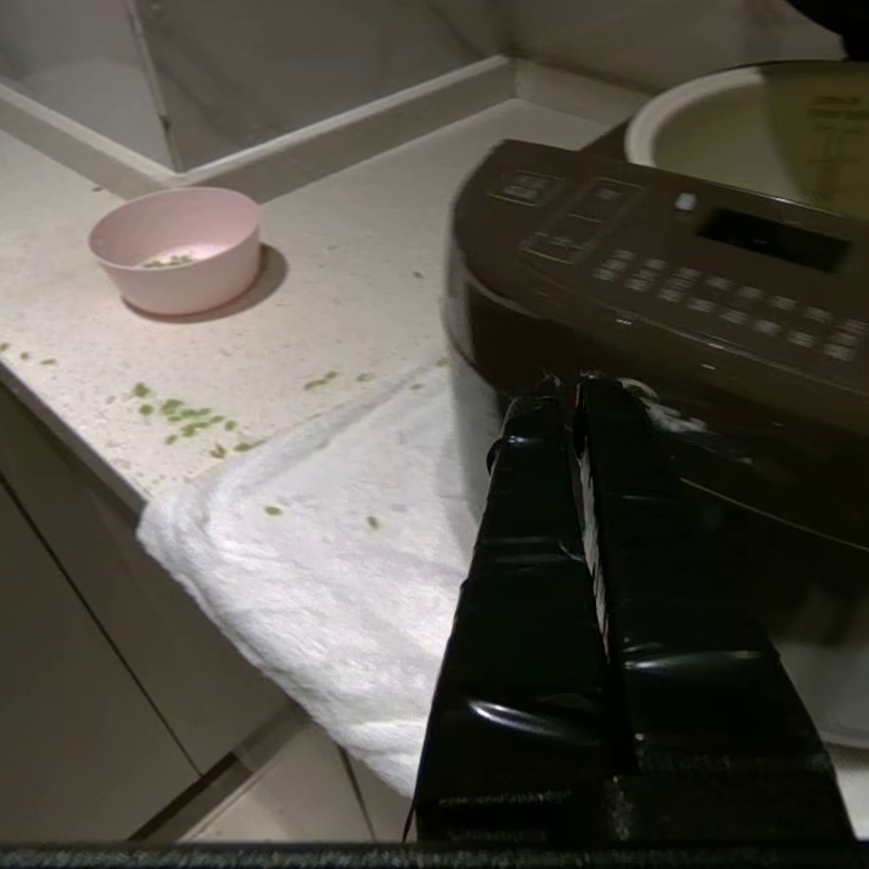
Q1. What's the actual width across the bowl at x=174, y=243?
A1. 121 mm

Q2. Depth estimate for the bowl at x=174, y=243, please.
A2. 607 mm

